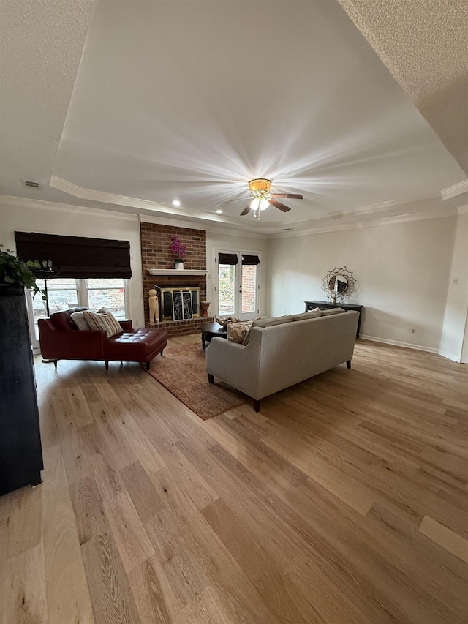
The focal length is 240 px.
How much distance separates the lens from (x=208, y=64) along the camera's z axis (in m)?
1.47

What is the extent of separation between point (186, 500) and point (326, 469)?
997mm

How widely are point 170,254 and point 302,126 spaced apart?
3.77m

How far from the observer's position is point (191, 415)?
2385 mm

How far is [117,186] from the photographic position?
350 centimetres

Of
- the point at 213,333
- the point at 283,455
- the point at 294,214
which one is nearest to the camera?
the point at 283,455

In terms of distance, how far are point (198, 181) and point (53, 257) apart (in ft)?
9.03

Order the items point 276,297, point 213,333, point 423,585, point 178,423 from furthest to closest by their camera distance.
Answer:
point 276,297 → point 213,333 → point 178,423 → point 423,585

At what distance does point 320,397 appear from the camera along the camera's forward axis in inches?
109

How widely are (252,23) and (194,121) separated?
0.88 m

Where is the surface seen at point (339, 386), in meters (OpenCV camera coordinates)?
(1.32, 0.93, 3.04)

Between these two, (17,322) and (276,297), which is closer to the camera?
(17,322)

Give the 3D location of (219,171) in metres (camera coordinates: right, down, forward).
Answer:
(-0.18, -1.69, 2.92)

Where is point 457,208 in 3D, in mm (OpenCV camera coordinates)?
(3642, -1693, 3967)

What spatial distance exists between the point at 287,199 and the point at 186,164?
1955 millimetres

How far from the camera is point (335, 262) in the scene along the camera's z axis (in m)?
5.64

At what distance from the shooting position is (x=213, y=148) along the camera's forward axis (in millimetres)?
2371

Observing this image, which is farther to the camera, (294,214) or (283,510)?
(294,214)

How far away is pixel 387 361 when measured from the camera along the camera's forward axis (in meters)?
3.95

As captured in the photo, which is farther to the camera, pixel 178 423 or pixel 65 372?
pixel 65 372

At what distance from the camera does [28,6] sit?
0.99m

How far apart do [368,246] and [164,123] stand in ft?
14.9

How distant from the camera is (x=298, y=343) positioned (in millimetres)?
2639
